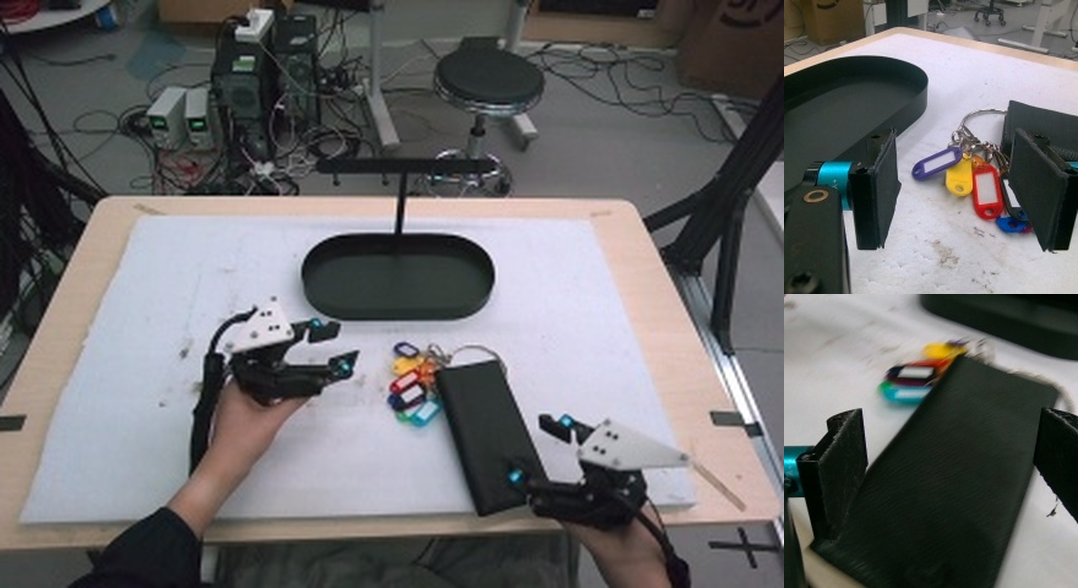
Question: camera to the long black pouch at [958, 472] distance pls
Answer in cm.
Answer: I'd estimate 16.1 centimeters.

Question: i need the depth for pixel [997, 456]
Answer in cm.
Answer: Somewhere near 16.7 centimeters.

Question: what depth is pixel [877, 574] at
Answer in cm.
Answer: 12.9 centimeters or so.

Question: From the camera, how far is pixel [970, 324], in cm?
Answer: That's 33.0 centimeters.

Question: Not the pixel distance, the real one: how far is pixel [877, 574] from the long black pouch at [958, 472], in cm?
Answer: That's roughly 7.0 centimeters.

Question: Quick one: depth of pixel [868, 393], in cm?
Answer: Close to 24.8 centimeters.

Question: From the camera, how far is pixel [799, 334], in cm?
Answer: I'd say 32.8 centimeters.

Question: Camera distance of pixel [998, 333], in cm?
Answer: That's 31.2 centimeters.

